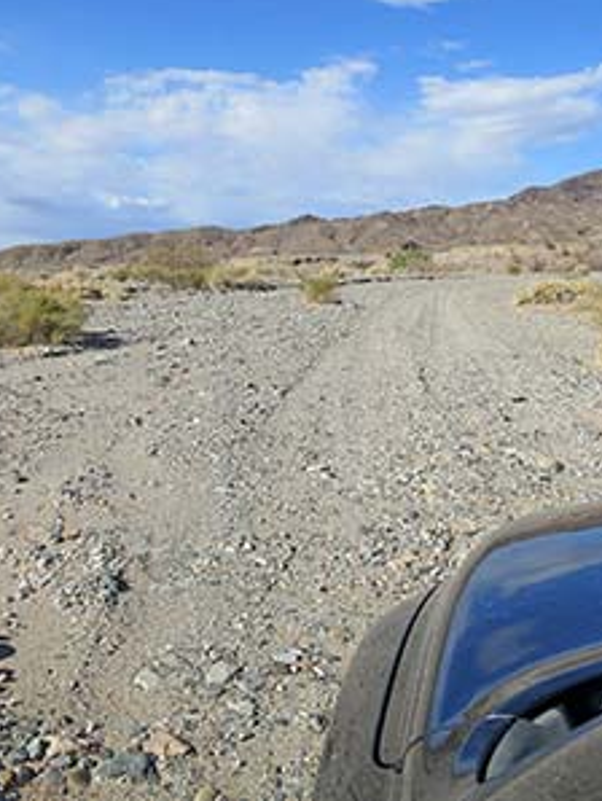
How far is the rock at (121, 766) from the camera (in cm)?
367.6
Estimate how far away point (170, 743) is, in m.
3.838
